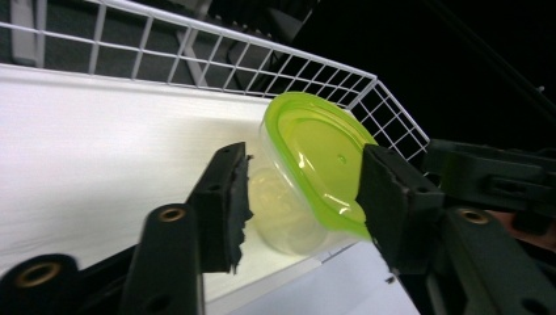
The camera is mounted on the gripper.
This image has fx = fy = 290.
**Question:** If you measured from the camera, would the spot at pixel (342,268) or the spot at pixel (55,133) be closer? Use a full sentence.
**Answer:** Between the spot at pixel (342,268) and the spot at pixel (55,133), the one closer to the camera is the spot at pixel (55,133).

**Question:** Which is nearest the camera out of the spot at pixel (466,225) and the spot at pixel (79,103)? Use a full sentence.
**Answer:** Between the spot at pixel (466,225) and the spot at pixel (79,103), the lens is nearest to the spot at pixel (466,225).

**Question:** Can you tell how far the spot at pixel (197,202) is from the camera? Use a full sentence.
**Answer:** Relative to the camera, the spot at pixel (197,202) sits at a depth of 7.7cm.

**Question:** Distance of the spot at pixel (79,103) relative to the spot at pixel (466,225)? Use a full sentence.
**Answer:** A straight line from the spot at pixel (466,225) to the spot at pixel (79,103) would be 44.9cm long.

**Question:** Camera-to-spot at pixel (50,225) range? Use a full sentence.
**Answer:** The z-distance from the camera to the spot at pixel (50,225) is 27.5cm.

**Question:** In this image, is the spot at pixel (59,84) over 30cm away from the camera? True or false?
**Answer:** true

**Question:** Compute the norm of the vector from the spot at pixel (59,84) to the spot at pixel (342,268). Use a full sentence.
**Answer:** The distance from the spot at pixel (59,84) to the spot at pixel (342,268) is 49.9cm.

